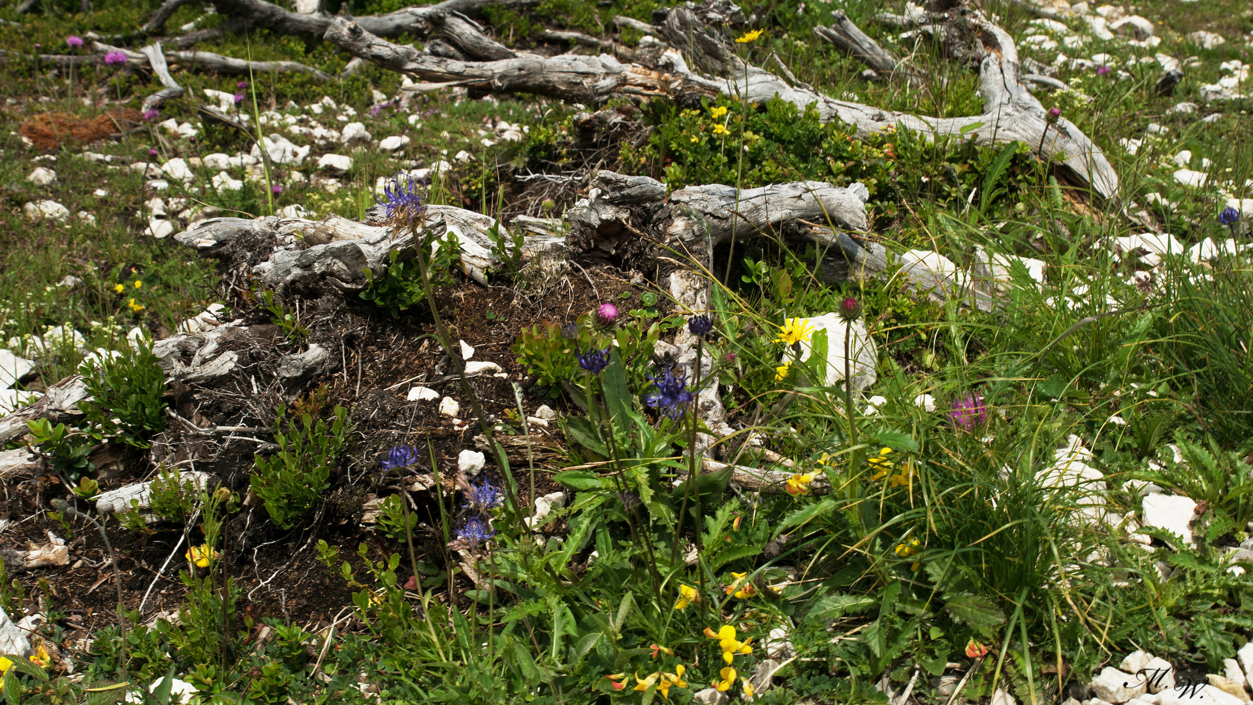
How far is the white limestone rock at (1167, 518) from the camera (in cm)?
231.2
